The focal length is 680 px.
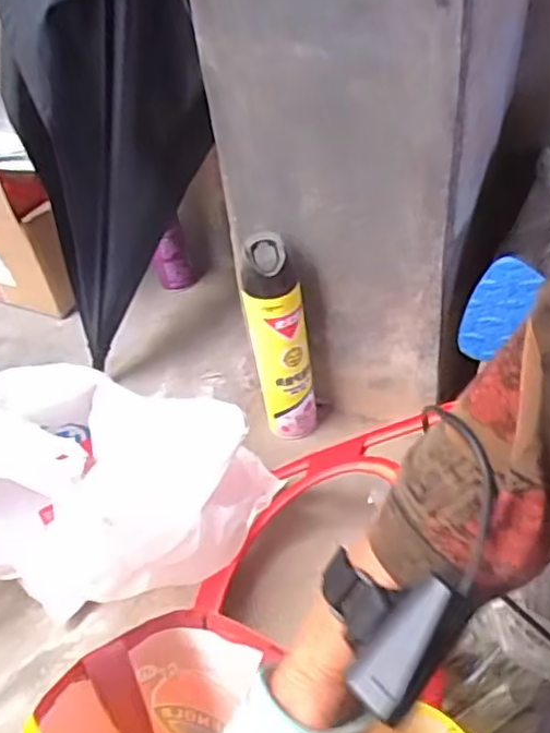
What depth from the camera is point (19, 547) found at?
0.744 metres

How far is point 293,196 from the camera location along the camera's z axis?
745 mm

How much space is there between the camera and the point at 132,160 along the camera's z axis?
2.724 feet

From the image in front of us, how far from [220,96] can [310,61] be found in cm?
10.2

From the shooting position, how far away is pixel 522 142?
77.2cm

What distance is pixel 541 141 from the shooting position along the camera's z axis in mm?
774

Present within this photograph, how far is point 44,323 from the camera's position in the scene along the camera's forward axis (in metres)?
1.179

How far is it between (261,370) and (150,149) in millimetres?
290

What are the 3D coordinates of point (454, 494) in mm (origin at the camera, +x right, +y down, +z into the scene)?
(93, 66, 345)

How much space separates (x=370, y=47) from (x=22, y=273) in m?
0.748

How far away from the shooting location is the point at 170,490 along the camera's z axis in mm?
685

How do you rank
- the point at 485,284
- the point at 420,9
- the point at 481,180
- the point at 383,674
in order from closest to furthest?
1. the point at 383,674
2. the point at 420,9
3. the point at 485,284
4. the point at 481,180

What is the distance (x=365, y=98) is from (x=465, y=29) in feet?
0.341

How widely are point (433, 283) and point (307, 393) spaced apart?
0.740 feet

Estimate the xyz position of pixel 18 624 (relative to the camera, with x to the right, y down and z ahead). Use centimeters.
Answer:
(-28.8, 29.0, 76.6)

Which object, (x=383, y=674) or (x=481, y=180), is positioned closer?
(x=383, y=674)

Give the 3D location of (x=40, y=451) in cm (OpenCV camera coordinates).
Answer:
(-20.2, 7.4, 59.9)

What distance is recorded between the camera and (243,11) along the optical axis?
0.682 metres

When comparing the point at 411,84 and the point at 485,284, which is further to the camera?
the point at 485,284

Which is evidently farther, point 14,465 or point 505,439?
point 14,465

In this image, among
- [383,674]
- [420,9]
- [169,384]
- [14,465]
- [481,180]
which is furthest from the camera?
[169,384]

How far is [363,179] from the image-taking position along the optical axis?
0.702 metres

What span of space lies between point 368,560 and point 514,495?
8.7cm
